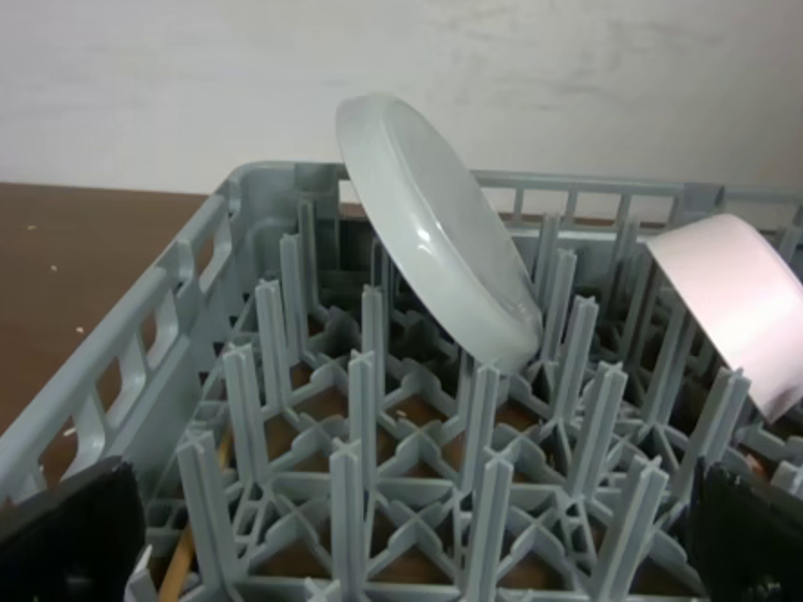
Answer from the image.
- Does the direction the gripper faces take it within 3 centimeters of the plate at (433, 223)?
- yep
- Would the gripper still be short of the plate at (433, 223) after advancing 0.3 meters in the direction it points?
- nope
